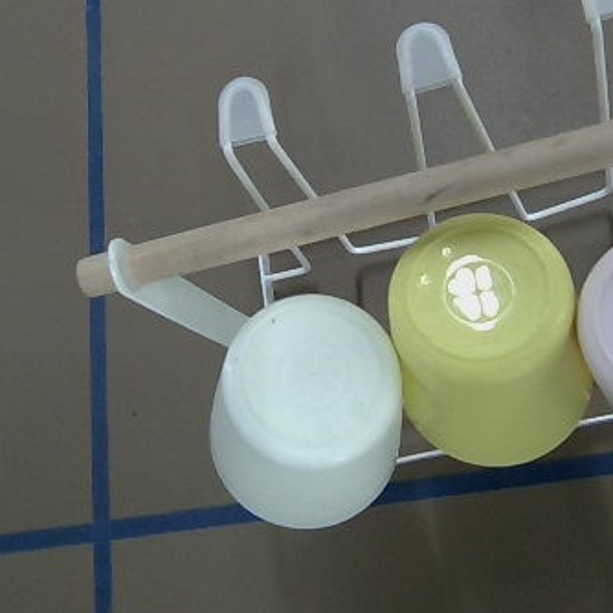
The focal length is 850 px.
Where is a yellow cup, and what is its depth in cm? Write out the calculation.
Pixel: (489, 360)
Opposite edges: (398, 357), (575, 324)
Span in pixels = sqrt((575 - 398)^2 + (357 - 324)^2) = 180 px
Real span: about 5.4 cm
Depth = focal length * real span / span in pixels = 850 * 5.4 / 180 = 25.5 cm
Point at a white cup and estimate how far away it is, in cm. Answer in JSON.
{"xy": [303, 415], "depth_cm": 26.0}
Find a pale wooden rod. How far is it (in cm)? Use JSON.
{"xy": [490, 177], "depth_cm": 25.2}
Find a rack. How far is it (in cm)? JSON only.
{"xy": [426, 54], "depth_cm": 28.9}
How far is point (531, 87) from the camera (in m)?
0.444
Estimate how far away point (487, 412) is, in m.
0.268
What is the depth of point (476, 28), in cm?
46.2
